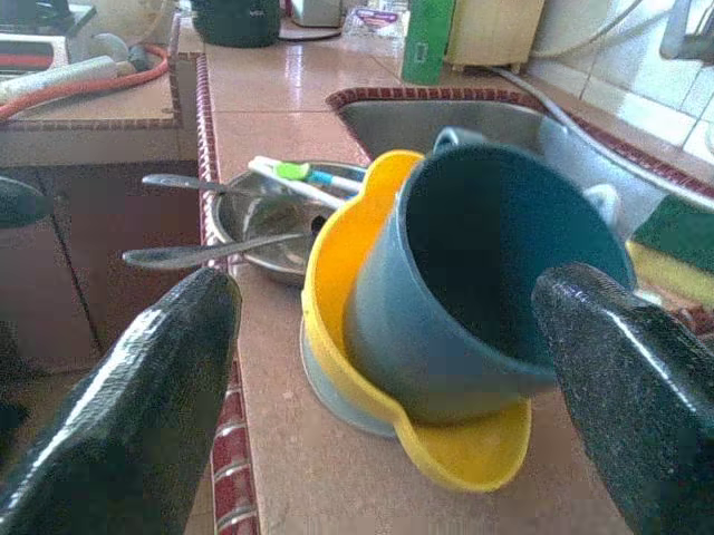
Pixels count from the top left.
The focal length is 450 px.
[INFO] 3D dist the point at (628,23) to the point at (397,226): 64.3 centimetres
[INFO] distance the point at (608,333) to the point at (462,110): 64.6 centimetres
[INFO] camera-to-point at (599,210) distance: 15.3 centimetres
[INFO] the point at (588,320) distance from viewpoint: 8.0 centimetres
